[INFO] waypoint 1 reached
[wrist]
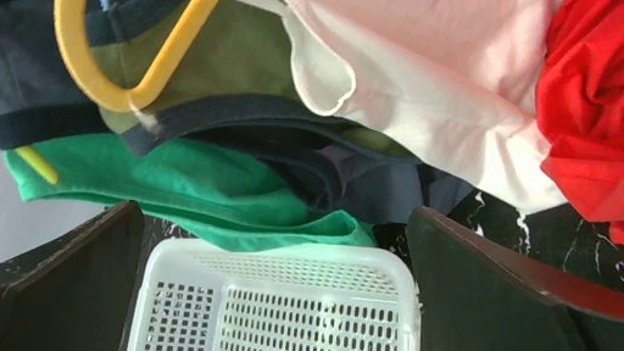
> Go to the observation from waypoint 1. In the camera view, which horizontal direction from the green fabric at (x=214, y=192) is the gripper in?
right
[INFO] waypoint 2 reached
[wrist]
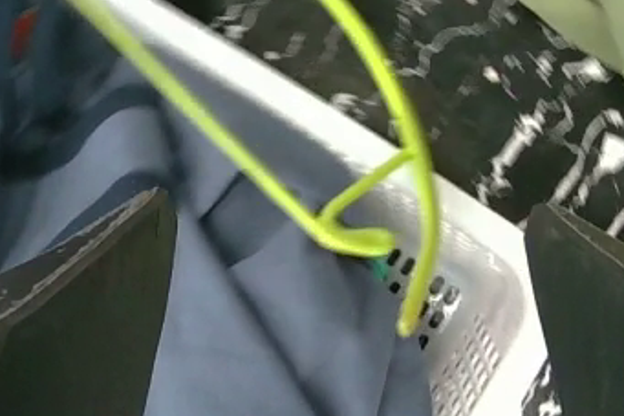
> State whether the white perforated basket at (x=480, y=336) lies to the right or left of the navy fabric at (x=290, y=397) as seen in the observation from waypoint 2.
right
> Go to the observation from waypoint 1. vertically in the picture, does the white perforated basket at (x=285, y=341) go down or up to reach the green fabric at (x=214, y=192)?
up
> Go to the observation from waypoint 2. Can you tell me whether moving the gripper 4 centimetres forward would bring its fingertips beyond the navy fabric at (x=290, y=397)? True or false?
true
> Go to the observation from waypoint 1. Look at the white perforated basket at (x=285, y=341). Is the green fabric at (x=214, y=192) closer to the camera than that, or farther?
closer
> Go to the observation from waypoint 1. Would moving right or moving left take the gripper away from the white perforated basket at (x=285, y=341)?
left
